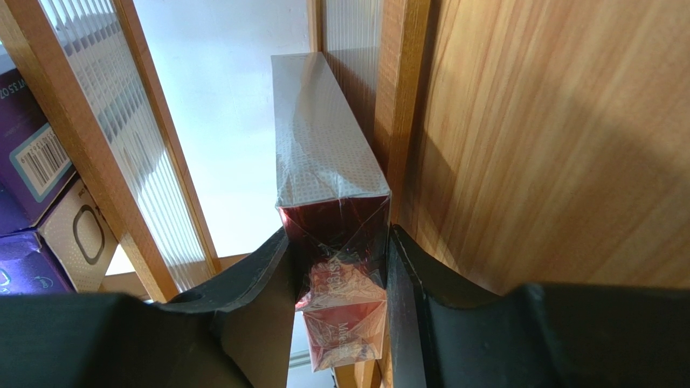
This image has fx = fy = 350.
Operator: Find the distance between the spot at [606, 177] and the camera. Measure in centimetres.
Robot: It's roughly 6.4 cm from the lens.
Operator: What's the depth to the spot at [87, 122]? Measure in centimetres.
Robot: Its depth is about 15.6 cm.
Operator: How far does the camera sit from the spot at [529, 192]? Measure in centimetres.
Robot: That's 8.5 cm.
Operator: Checking: how far is the spot at [319, 131] from the spot at [665, 304]? Measure in centimetres.
Robot: ~12.8 cm
Operator: The spot at [319, 131] — depth? Measure in centimetres.
Robot: 14.9 cm.
Operator: How far does the camera sit from the spot at [470, 59]? Measure in centimetres.
Robot: It's roughly 10.1 cm from the lens.
Operator: Do you think the spot at [665, 304] or the spot at [213, 64] is closer to the camera?
Robot: The closer one is the spot at [665, 304].
